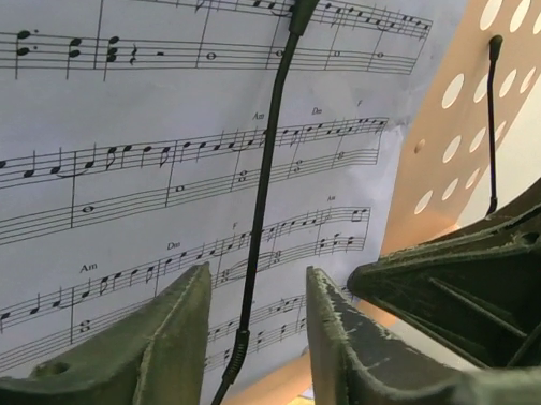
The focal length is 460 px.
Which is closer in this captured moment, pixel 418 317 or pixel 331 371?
pixel 331 371

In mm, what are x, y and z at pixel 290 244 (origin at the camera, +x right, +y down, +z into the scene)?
(9, 18, 201)

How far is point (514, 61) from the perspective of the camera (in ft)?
0.946

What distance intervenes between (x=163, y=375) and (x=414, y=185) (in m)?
0.238

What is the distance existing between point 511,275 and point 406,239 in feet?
0.462

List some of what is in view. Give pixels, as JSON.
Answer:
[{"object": "thin black wire page-holder", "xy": [264, 175]}, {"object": "lavender sheet-music pages", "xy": [89, 77]}]

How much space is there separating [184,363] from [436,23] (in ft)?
0.552

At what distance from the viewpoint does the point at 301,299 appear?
0.220 meters

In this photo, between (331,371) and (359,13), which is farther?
(359,13)

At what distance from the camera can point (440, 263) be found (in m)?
0.207

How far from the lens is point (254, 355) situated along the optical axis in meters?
0.217

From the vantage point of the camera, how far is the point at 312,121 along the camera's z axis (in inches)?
6.85

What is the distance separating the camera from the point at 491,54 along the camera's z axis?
0.256 meters

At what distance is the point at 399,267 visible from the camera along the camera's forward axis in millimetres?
214

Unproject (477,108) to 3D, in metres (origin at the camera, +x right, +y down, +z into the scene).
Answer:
(0.133, -0.060, 0.292)

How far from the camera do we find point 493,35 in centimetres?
24.6

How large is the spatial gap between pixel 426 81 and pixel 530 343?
0.416 feet

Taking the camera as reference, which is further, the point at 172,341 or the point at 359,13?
the point at 359,13
